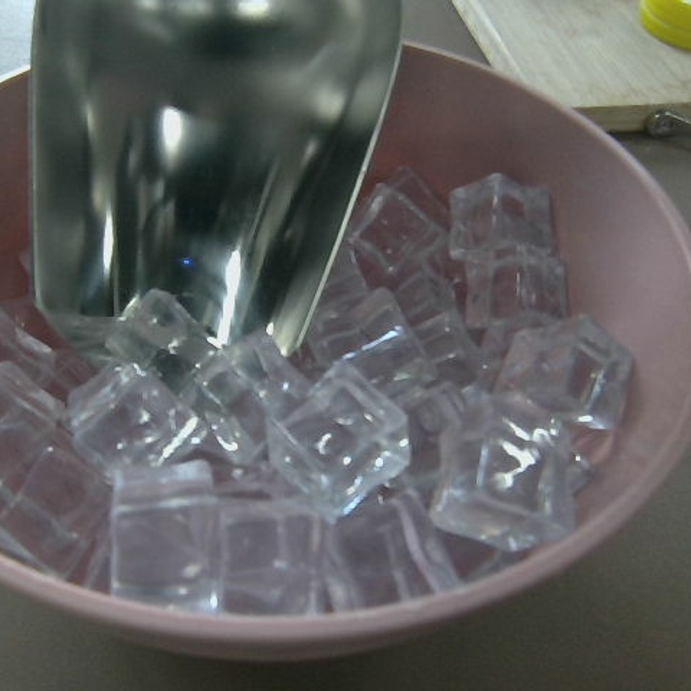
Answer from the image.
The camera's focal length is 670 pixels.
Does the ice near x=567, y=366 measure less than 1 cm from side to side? No.
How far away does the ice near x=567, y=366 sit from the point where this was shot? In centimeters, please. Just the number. 16.3
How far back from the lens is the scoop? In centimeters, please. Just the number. 18.4
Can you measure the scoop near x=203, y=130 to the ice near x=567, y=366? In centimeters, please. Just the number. 11.3
